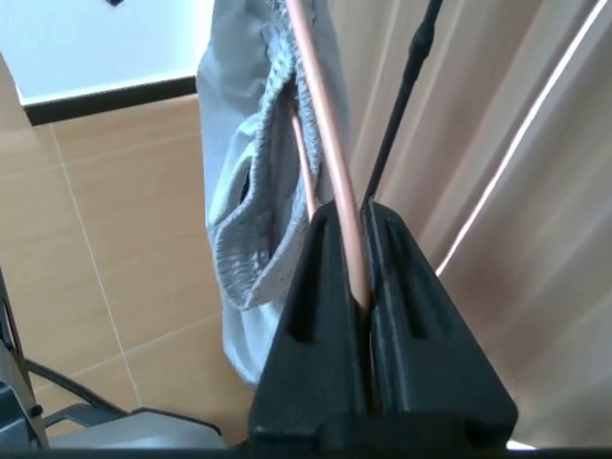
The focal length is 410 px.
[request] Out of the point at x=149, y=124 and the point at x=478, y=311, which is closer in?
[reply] the point at x=478, y=311
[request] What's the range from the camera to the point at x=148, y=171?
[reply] approximately 151 centimetres
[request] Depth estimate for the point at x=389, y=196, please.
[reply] approximately 104 centimetres
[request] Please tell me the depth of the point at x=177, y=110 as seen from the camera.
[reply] approximately 172 centimetres
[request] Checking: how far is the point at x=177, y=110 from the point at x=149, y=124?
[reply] approximately 13 centimetres
